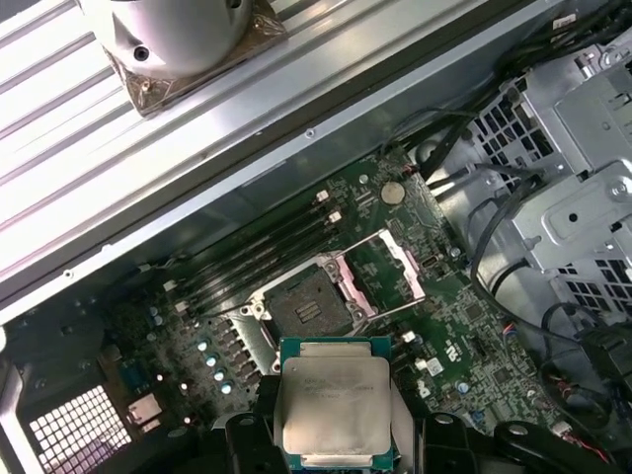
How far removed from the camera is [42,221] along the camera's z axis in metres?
0.37

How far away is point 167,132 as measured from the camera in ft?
1.21

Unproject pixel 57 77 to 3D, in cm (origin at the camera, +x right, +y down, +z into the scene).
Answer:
(-24.6, -15.8, 37.3)

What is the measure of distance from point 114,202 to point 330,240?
0.21m

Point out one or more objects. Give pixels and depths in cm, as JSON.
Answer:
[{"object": "chip", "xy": [331, 405], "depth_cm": 15.4}]

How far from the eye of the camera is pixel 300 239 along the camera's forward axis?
13.25 inches

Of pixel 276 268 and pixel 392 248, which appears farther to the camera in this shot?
pixel 276 268

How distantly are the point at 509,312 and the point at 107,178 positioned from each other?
14.93 inches

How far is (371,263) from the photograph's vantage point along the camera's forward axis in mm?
337

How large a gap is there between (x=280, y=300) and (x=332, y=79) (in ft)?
0.69

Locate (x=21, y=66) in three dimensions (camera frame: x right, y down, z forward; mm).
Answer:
(-282, -168, 374)

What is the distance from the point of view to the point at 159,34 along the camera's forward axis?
31.3 cm

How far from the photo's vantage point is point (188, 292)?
0.33 meters

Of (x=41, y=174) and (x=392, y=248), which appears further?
(x=41, y=174)

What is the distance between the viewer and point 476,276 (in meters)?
0.32

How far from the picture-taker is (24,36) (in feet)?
1.24

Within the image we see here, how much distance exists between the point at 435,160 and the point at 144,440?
1.036 feet

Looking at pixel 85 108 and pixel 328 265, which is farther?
pixel 85 108
